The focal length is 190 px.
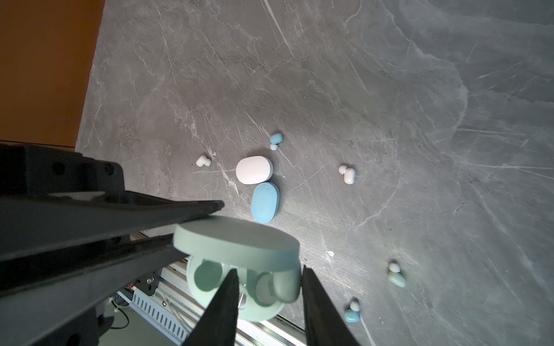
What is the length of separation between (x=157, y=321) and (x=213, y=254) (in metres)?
0.459

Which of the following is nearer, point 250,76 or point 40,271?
point 40,271

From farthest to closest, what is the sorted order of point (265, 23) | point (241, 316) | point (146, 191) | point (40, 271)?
point (146, 191) > point (265, 23) > point (241, 316) > point (40, 271)

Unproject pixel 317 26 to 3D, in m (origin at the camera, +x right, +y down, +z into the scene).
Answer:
(0.073, -0.206, 0.302)

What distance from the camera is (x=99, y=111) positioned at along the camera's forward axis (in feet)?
1.514

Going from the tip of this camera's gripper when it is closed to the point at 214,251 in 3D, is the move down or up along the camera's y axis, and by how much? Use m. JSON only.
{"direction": "up", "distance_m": 0.021}

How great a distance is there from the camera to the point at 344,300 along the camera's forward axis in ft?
0.933

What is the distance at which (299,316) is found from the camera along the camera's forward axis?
11.98 inches

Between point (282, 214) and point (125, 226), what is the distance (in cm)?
25.5

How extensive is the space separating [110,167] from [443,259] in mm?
363

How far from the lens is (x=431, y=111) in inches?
10.00

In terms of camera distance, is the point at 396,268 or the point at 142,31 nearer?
the point at 396,268

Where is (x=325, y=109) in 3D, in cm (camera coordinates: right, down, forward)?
(8.4, -8.4, 29.6)

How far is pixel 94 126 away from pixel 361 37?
591 mm

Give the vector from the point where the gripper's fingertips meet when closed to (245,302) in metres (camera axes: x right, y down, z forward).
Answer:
(-0.014, 0.016, 0.009)

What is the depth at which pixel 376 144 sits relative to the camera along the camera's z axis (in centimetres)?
27.4

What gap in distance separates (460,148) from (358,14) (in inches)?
8.70

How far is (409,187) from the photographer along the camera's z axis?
260 mm

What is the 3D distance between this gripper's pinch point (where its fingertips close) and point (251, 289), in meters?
0.017

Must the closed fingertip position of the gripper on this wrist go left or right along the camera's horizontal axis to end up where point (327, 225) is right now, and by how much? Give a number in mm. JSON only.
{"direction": "right", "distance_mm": 84}

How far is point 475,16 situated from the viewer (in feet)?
0.792

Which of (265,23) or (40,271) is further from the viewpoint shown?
(265,23)

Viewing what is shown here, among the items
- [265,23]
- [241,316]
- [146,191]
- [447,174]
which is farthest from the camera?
[146,191]

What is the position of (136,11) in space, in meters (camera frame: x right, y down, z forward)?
(-0.297, -0.323, 0.427)

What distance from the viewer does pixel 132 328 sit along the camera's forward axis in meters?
0.399

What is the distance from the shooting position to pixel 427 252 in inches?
9.96

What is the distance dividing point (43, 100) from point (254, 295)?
2.186 ft
